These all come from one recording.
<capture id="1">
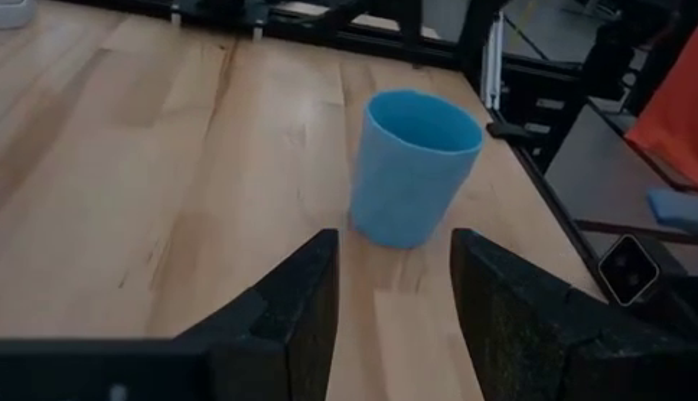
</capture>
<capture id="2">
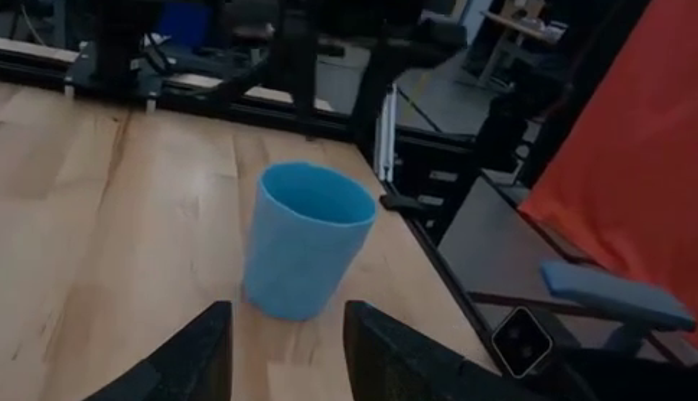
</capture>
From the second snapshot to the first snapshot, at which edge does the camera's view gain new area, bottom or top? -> bottom
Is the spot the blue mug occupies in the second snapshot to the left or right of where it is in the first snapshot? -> left
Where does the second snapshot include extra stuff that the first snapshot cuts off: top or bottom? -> top
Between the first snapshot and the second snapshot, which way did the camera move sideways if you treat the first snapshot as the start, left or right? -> right
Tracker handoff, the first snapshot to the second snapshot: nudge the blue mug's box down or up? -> down
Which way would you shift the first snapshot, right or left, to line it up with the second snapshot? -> left
